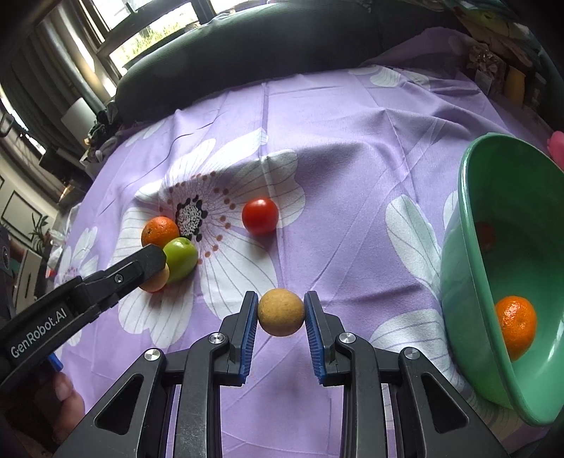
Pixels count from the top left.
Query: Could you estimate how far the tan round fruit at pixel (281, 312) is from the camera (centimeters)?
Result: 10.5 centimetres
Query: How distant is the surface at (249, 279) from the tan round fruit at pixel (281, 312) (centimeters)?
Result: 7.1 centimetres
Query: Tell me how far into the scene the green bowl at pixel (458, 268) sits, measured from the camera. (in centimeters)
Result: 8.8 centimetres
Query: Please determine how far apart the green bowl at pixel (458, 268) and the surface at (362, 267) are. (in centimeters)
Result: 6.6 centimetres
Query: What's the length of the vector from the surface at (343, 287) to the surface at (335, 396) (centimeters)?
Result: 7.6 centimetres
Query: How far back from the lens is the surface at (373, 205) (centimeters)?
Result: 14.6 centimetres
